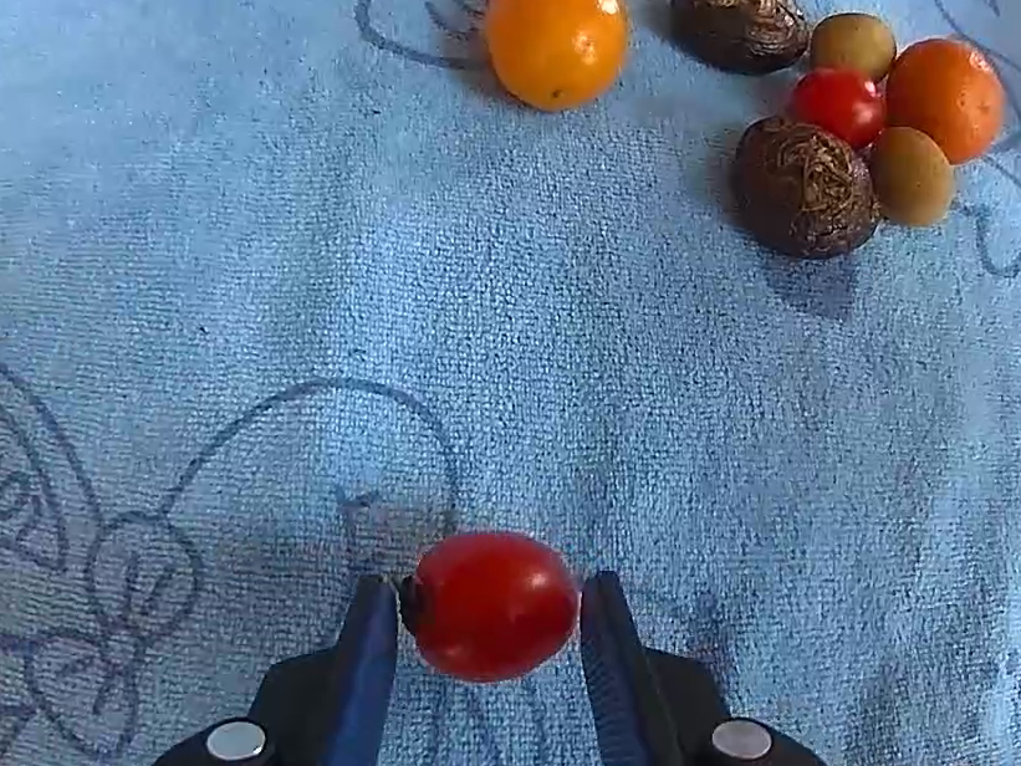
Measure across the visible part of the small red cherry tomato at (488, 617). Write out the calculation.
Physical span ≈ 2.6 cm
Endpoints: (488, 532), (488, 684)
Span in pixels = 684 - 532 = 152 px
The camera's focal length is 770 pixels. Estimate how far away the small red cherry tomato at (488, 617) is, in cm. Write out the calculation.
Distance from the camera = focal length * physical span / span in pixels = 770 * 2.6 / 152 = 13.2 cm
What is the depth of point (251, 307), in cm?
16.6
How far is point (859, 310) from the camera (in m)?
0.184
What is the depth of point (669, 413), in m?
0.169
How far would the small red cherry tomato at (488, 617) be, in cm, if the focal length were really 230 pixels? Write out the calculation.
Distance from the camera = focal length * physical span / span in pixels = 230 * 2.6 / 152 = 3.9 cm
